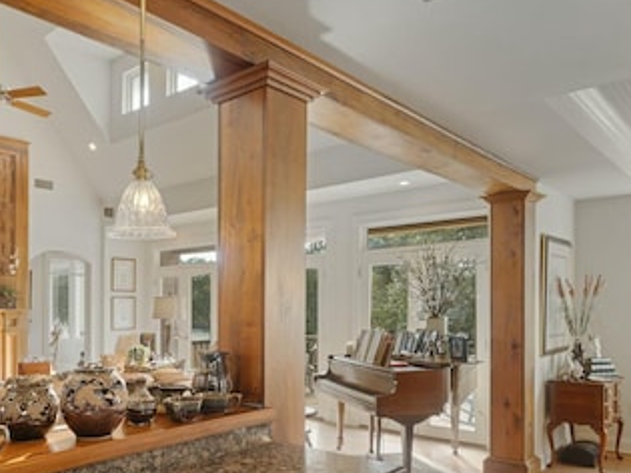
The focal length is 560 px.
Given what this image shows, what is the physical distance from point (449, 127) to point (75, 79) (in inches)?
195

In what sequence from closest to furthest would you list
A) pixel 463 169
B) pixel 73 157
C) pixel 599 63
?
1. pixel 599 63
2. pixel 463 169
3. pixel 73 157

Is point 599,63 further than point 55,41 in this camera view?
No

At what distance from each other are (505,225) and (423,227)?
4.22 ft

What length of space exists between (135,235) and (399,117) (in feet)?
5.33

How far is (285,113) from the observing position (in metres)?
2.41

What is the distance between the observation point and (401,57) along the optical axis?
265 cm

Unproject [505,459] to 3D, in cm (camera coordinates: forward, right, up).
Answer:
(468, 155, -187)

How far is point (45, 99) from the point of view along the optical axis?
6801 millimetres

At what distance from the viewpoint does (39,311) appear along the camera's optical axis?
7051 mm

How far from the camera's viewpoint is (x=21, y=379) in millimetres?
1573

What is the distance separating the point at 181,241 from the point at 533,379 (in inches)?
206

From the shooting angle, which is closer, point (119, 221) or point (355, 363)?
point (119, 221)

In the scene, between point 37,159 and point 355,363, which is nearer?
point 355,363

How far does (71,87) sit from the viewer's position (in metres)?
6.66

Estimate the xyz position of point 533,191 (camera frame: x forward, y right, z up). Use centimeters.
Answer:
(505, 178, 34)

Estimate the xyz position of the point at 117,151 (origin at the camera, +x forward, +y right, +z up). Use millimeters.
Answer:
(7091, -2600, 1086)

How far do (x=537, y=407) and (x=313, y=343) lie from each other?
8.62 feet

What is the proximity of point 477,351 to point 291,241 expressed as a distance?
405 centimetres

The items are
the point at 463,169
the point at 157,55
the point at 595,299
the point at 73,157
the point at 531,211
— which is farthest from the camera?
the point at 73,157

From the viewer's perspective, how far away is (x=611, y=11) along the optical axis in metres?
2.34

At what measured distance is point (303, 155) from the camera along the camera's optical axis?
2467 millimetres

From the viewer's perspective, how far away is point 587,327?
20.0 feet
